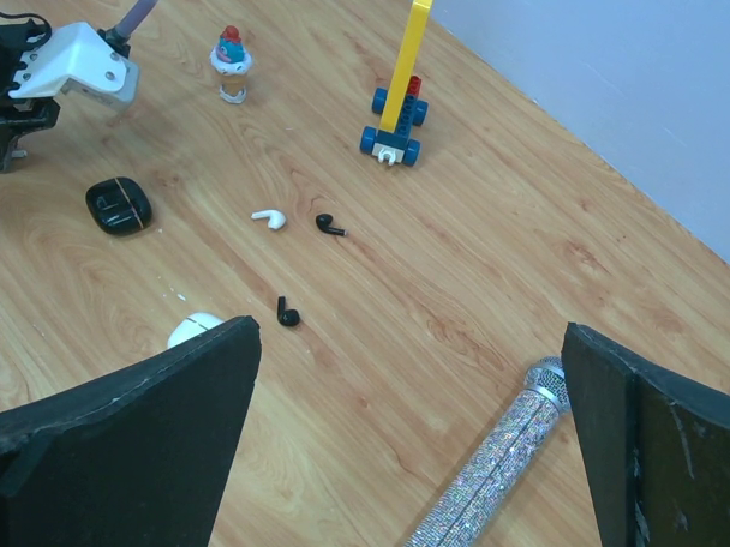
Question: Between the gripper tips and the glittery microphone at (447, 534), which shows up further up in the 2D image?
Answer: The gripper tips

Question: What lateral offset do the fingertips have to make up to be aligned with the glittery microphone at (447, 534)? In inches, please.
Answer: Right by 0.7 inches

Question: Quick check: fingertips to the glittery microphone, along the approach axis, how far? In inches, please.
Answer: 0.3 inches

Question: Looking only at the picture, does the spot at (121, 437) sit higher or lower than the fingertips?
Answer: Lower

